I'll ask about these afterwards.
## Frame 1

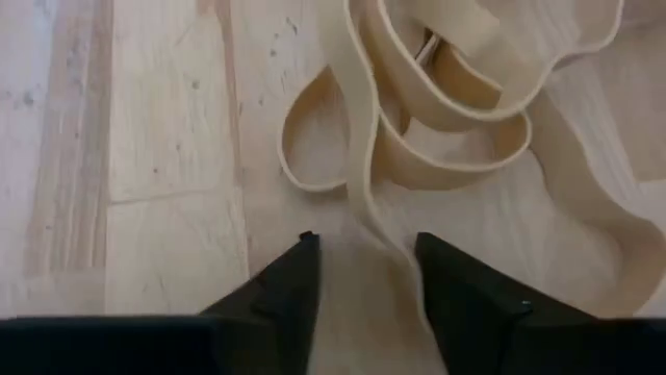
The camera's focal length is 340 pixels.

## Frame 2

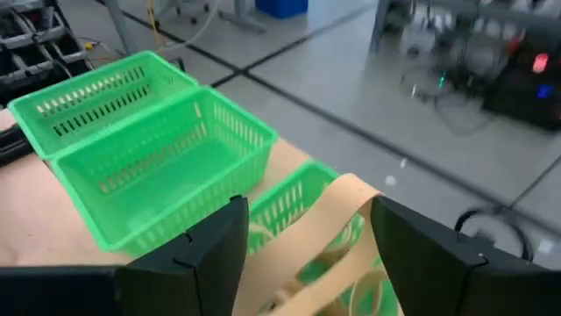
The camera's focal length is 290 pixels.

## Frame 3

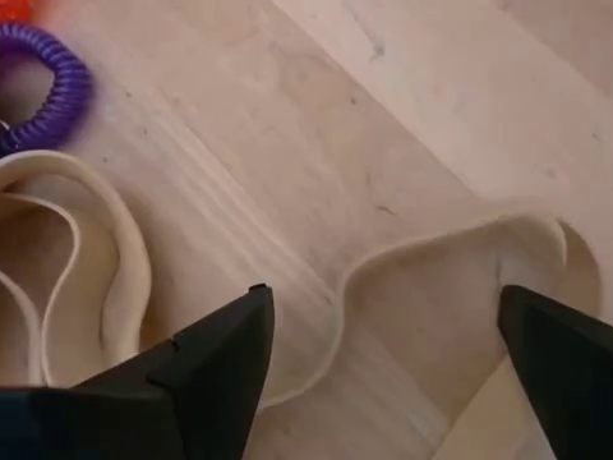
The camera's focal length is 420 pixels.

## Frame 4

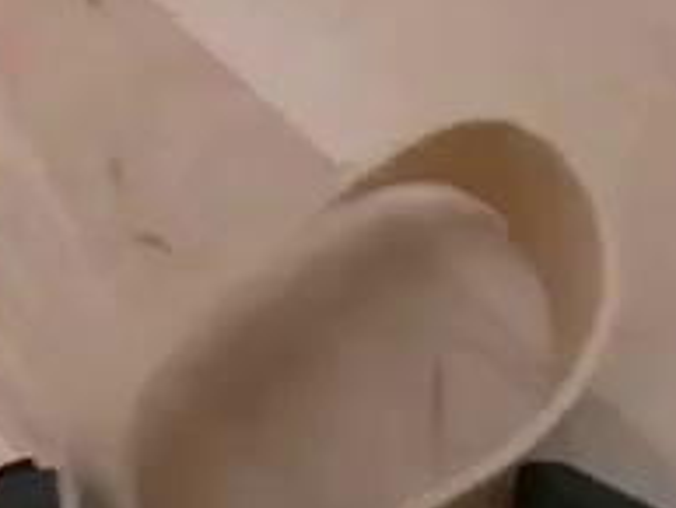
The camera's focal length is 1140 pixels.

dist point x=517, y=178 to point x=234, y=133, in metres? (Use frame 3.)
approx. 0.076 meters
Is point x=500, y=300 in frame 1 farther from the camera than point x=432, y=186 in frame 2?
no
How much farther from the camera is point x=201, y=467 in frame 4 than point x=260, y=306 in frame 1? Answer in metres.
0.038 meters
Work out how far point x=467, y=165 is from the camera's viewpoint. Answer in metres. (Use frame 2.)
approx. 1.535 meters
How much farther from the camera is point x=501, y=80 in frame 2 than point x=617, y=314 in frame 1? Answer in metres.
1.633 meters
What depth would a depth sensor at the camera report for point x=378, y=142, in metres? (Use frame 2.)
approx. 1.666 meters
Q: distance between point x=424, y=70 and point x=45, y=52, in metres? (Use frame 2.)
approx. 2.591 meters
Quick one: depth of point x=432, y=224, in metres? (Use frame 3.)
approx. 0.101 meters
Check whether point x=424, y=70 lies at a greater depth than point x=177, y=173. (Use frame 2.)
yes
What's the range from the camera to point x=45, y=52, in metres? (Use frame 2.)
approx. 1.691 meters
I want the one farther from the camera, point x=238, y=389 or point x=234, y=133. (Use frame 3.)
point x=234, y=133
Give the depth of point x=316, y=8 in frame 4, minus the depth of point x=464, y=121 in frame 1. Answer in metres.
0.020 meters
